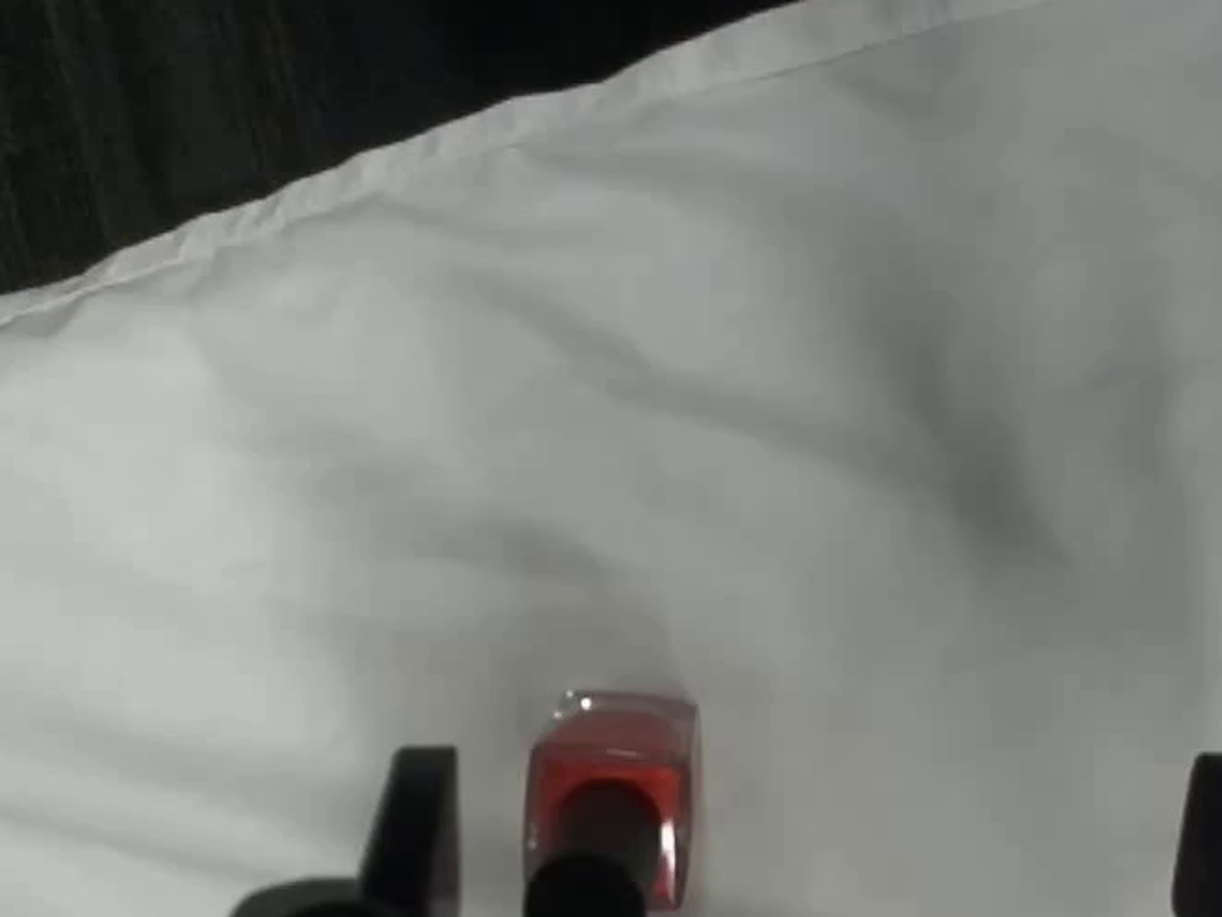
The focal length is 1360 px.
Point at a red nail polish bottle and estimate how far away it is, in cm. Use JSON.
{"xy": [614, 760], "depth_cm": 22.4}
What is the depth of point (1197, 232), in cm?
23.4
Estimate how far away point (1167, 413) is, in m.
0.239
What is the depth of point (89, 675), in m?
0.268
